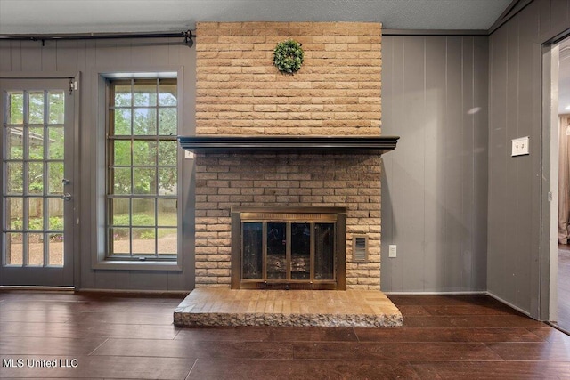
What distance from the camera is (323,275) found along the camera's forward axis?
2.67 meters

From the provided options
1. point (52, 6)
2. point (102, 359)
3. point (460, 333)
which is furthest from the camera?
point (52, 6)

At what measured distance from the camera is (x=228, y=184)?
274cm

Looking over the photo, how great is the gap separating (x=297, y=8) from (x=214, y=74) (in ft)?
3.11

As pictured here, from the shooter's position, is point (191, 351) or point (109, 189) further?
point (109, 189)

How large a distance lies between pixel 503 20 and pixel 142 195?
375cm

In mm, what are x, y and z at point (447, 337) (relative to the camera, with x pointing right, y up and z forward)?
(1110, -1010, 2002)

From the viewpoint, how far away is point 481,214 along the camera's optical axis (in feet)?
9.18

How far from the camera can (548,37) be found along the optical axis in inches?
85.5

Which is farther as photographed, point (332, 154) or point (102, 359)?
point (332, 154)

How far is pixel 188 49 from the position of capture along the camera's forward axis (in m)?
2.80

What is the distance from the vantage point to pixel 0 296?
2697mm

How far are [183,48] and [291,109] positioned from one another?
3.97ft

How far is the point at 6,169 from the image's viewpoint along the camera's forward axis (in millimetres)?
2959

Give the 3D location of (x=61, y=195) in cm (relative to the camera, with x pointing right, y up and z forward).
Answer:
(-223, -5, 292)

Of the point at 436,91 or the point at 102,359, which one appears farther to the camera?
the point at 436,91

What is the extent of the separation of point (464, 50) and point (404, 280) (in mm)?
2279

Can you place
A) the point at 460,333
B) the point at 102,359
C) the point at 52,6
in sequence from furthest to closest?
1. the point at 52,6
2. the point at 460,333
3. the point at 102,359

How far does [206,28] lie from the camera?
8.96ft

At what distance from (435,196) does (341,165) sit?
97cm

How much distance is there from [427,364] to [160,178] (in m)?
2.70

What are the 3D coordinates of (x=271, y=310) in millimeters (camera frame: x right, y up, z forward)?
(-105, -917, 2236)

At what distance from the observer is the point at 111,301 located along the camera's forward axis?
8.52 ft
